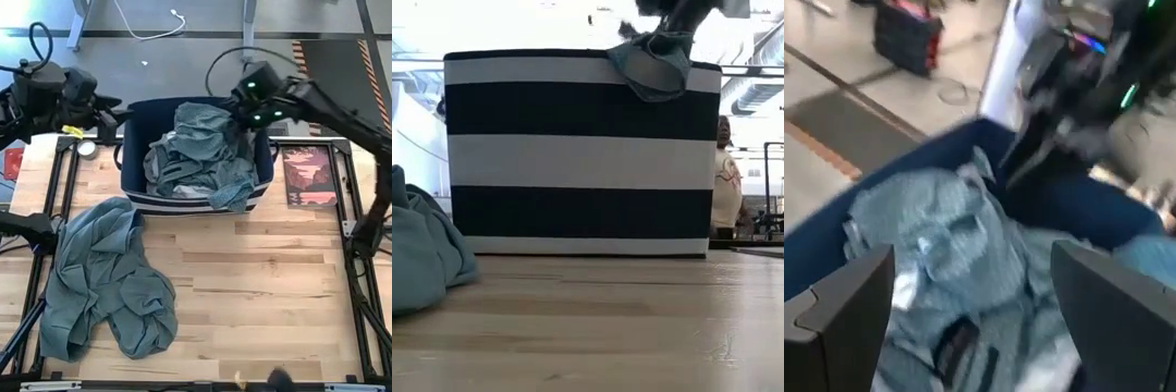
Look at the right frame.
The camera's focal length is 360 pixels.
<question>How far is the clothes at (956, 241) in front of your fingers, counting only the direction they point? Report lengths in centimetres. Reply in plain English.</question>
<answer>Ignoring sideways offset, the clothes at (956, 241) is ahead of the fingertips along the gripper's pointing direction by 22.6 cm.</answer>
